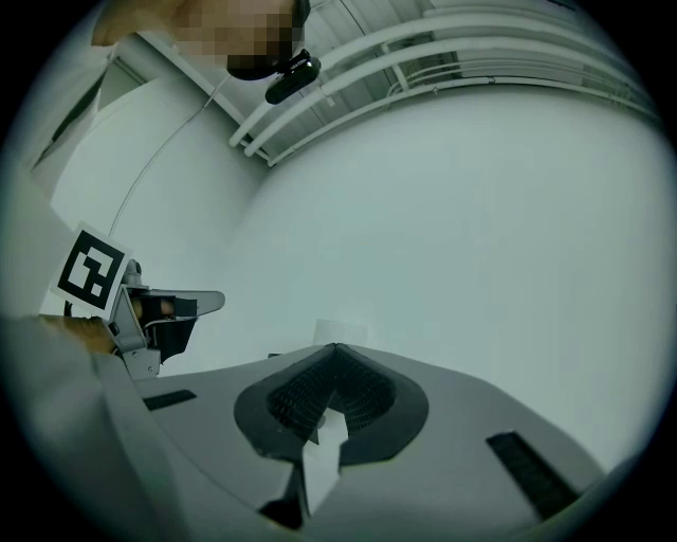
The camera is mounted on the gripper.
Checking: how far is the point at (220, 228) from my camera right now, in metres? Its depth is about 1.11 metres.
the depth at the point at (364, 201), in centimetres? Roughly 51 centimetres.
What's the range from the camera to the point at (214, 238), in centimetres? 106 centimetres from the camera.
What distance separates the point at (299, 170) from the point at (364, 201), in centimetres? About 72 centimetres.
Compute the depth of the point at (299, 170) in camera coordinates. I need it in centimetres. About 97 centimetres.
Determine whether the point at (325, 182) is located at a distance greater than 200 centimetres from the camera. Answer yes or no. No
